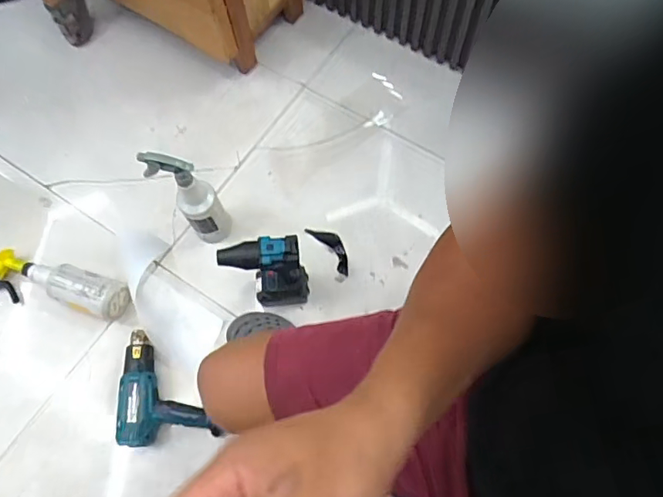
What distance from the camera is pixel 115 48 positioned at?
4.468 ft

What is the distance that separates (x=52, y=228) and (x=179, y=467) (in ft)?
2.079

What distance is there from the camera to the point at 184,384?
3.342ft

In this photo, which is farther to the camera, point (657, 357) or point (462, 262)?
point (657, 357)

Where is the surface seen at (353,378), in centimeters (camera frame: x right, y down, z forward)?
(2.5, 14.3, 55.1)

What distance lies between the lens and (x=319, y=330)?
57.9 centimetres

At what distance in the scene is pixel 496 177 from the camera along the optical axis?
0.373 metres

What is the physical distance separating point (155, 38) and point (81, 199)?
0.487 meters

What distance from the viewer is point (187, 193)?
0.991 metres

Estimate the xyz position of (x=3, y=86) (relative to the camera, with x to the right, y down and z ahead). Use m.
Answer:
(-0.886, -0.439, 1.350)

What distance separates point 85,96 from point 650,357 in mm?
1451

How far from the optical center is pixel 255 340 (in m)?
0.612

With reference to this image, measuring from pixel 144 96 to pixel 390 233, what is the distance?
81.9 centimetres

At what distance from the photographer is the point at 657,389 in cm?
41.0

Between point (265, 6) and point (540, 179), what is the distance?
1.047 meters

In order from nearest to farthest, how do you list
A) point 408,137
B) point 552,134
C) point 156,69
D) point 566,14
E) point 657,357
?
point 566,14 < point 552,134 < point 657,357 < point 408,137 < point 156,69

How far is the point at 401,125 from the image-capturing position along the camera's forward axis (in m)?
1.269

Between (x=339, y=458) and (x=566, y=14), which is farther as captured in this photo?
(x=566, y=14)

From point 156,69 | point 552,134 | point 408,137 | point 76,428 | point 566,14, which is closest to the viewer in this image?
point 566,14

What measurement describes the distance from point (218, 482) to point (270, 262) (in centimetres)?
67.2

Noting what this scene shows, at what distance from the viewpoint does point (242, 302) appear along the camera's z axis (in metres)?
1.096

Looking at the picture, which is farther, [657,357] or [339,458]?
[657,357]

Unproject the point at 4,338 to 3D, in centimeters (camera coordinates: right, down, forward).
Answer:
(-71.8, 19.7, 109.6)
